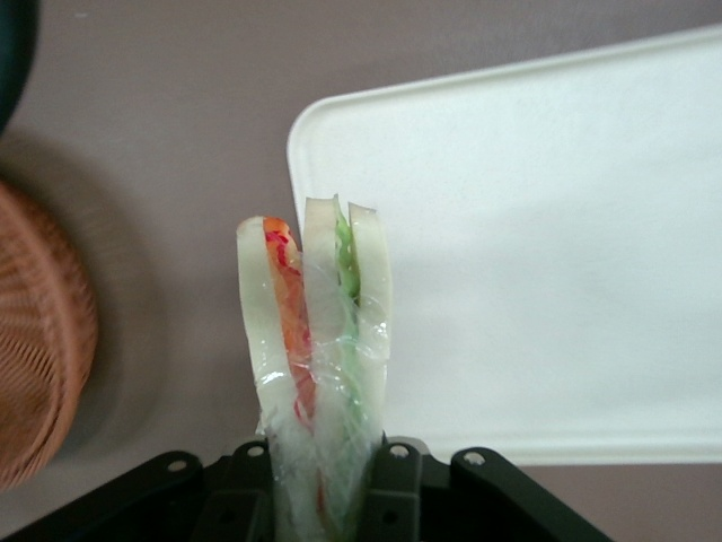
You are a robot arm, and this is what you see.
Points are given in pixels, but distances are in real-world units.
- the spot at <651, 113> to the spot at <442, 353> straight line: 20 centimetres.
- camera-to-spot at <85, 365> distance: 31 centimetres.
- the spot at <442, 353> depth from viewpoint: 31 centimetres.
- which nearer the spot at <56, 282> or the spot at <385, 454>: The spot at <385, 454>.
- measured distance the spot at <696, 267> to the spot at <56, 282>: 41 centimetres.
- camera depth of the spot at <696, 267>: 27 centimetres.
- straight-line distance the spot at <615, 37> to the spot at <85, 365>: 40 centimetres.
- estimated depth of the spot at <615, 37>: 25 centimetres.
